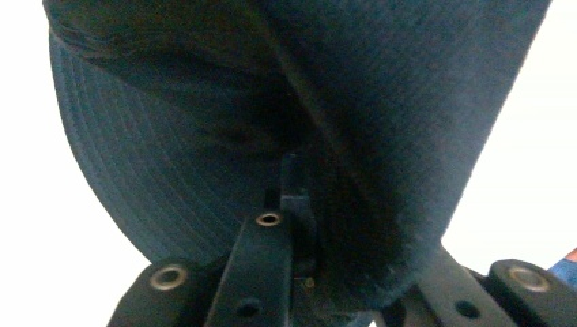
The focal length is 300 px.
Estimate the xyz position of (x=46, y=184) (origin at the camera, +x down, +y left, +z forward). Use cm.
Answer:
(1.1, 13.2, 16.0)

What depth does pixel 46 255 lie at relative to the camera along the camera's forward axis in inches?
6.26

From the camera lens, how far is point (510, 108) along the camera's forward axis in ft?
0.630

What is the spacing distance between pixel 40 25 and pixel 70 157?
0.074 m

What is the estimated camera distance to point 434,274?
6.0cm

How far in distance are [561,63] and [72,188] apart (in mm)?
313

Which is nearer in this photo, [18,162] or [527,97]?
[18,162]

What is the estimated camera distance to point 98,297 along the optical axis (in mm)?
161

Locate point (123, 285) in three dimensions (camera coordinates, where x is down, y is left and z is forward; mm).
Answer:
(67, 92, 162)

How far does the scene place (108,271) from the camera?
162mm

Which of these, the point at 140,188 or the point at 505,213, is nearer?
the point at 140,188

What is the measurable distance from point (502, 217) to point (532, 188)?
28 millimetres

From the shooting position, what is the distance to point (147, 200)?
15.4cm

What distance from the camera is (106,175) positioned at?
0.154 metres

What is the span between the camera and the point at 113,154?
0.509ft

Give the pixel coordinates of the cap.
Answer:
(381, 102)

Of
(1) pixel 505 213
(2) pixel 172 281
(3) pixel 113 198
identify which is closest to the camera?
(2) pixel 172 281

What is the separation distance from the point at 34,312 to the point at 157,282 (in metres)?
0.158
